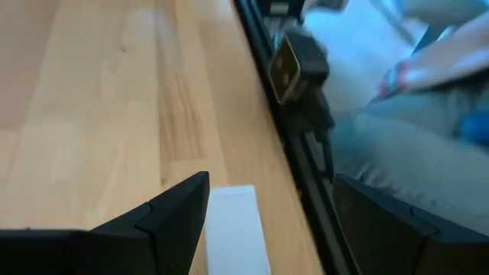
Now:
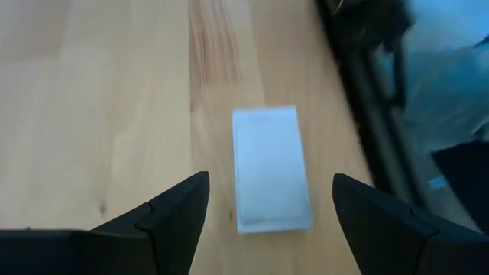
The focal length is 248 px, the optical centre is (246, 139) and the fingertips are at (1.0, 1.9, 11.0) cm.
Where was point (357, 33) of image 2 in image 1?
[296, 121]
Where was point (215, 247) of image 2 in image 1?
out of view
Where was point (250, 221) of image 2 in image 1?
out of view
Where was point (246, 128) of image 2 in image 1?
[215, 207]
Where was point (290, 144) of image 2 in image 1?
[252, 221]
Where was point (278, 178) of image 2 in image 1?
[244, 252]
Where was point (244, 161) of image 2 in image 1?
[215, 237]
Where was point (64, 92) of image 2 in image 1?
[29, 167]
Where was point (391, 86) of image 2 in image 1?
[322, 162]
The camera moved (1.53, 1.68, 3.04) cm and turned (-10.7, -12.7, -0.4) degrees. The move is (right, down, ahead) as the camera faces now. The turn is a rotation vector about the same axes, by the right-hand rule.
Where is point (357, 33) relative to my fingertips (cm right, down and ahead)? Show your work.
In image 1: (296, 121)
Lens distortion: small
Without the rotation = (296, 121) rotated by (10.7, 12.7, 0.4) degrees = (360, 70)
Parallax in y = 70 - 33 = 37 px
Pixels from centre = 70 - 139 = -69 px
Depth = (focal length * move down - pixels from centre * move ahead) / parallax = (248 * 1.68 - (-69) * 3.04) / 37 = (416.64 - (-209.76)) / 37 = 626.4 / 37 = 16.9 cm
Right of the camera ≈ 7.7 cm
Down from the camera ≈ -7.3 cm
Offset = (right, down, depth) - fingertips = (7.7, -7.3, 16.9) - (1.0, 1.9, 11.0) = (6.7, -9.2, 5.9) cm
If I closed now, would that point be between the fingertips? no
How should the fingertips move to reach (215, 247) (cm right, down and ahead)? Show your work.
In image 1: out of view, so can't triangulate
Depth ≈ 12.3 cm
Right of the camera = (x - centre x) * depth / focal length = (215 - 246) * 12.3 / 248 = -1.5 cm
Down from the camera = (y - centre y) * depth / focal length = (247 - 139) * 12.3 / 248 = 5.4 cm
Offset = (right, down, depth) - fingertips = (-1.5, 5.4, 12.3) - (1.0, 1.9, 11.0) = (-2.5, 3.5, 1.3) cm
If I closed now, would that point be between the fingertips? no
